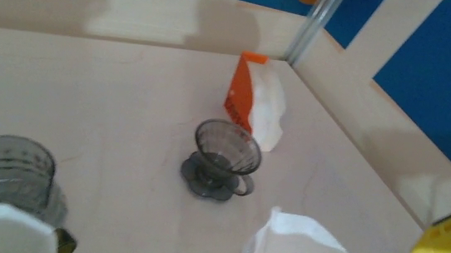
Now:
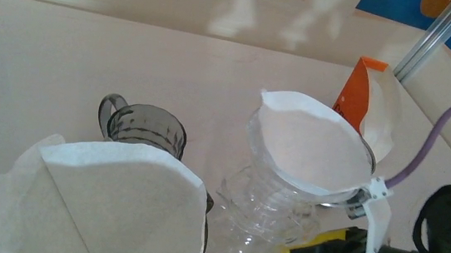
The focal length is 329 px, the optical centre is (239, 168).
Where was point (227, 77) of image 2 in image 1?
[111, 82]
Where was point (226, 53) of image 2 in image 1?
[109, 55]
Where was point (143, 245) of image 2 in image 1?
out of view
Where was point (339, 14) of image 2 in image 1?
[222, 6]
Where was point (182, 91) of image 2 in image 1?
[60, 103]
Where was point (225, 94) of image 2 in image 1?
[110, 101]
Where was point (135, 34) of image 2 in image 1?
out of view
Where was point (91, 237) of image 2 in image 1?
out of view
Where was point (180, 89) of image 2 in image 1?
[57, 102]
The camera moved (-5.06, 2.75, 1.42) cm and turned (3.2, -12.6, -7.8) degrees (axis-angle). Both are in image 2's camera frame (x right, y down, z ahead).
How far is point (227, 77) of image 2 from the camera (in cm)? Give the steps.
Match in image 1: (111, 82)
Lens distortion: small
With the camera's turn undone = (111, 82) rotated by (-3.2, 12.6, 7.8) degrees = (200, 95)
Shift in x = 200 - 227 = -27 px
Pixels from centre = 200 - 239 = -39 px
Depth = (focal length * move right - pixels from centre * move ahead) / shift = (329 * (-5.06) - (-39) * 1.42) / (-27) = (-1664.74 - (-55.38)) / (-27) = -1609.36 / (-27) = 59.6 cm
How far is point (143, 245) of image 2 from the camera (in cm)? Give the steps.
Match in image 1: out of view, so can't triangulate
Depth by eye ~ 21.9 cm
